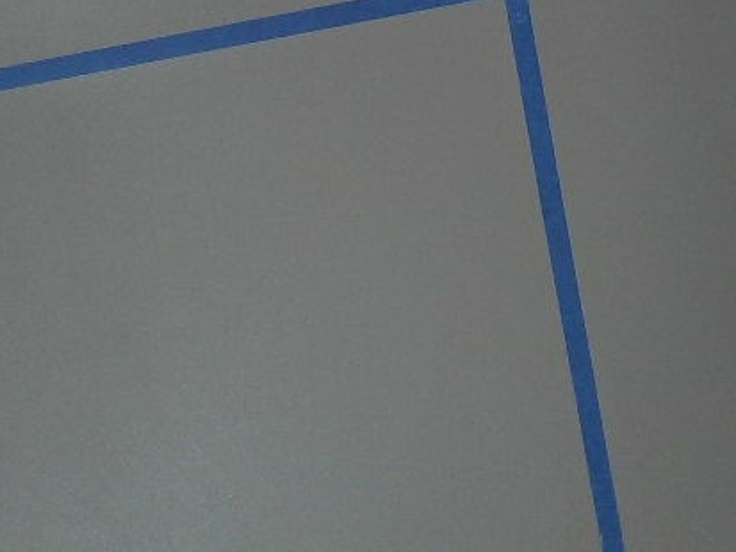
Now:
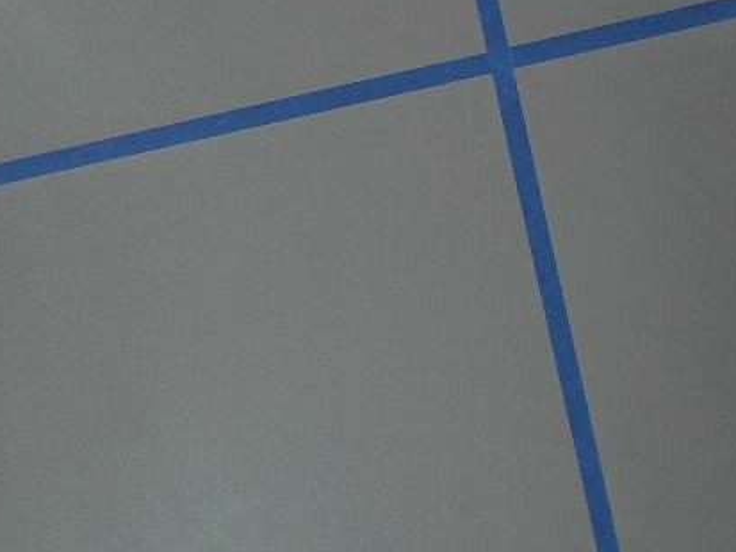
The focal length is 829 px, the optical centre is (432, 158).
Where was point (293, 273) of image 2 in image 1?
[290, 195]
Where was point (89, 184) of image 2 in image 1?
[80, 95]
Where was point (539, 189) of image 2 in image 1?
[547, 117]
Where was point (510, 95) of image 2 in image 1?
[521, 18]
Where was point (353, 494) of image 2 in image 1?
[345, 422]
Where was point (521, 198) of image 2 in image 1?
[528, 126]
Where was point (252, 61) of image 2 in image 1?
out of view
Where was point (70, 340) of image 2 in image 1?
[56, 257]
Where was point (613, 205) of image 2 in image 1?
[623, 137]
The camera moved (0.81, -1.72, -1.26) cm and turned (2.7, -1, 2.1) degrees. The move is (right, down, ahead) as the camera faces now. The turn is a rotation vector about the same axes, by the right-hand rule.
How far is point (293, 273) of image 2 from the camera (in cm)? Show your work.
Same point in image 1: (290, 195)
Lens distortion: small
Corrected for the turn = (290, 195) rotated by (-2.7, 1, -2.1) degrees = (307, 239)
Disparity in y = 239 - 273 = -34 px
Pixels from centre = 239 - 158 = 81 px
Depth = (focal length * move down - pixels from centre * move ahead) / disparity = (829 * (-1.72) - 81 * (-1.26)) / (-34) = (-1425.88 - (-102.06)) / (-34) = -1323.82 / (-34) = 38.9 cm
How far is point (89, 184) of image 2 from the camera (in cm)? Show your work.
Same point in image 1: (80, 95)
Lens distortion: small
Corrected for the turn = (80, 95) rotated by (-2.7, 1, -2.1) degrees = (96, 147)
Disparity in y = 147 - 184 = -37 px
Pixels from centre = 147 - 158 = -11 px
Depth = (focal length * move down - pixels from centre * move ahead) / disparity = (829 * (-1.72) - (-11) * (-1.26)) / (-37) = (-1425.88 - 13.86) / (-37) = -1439.74 / (-37) = 38.9 cm
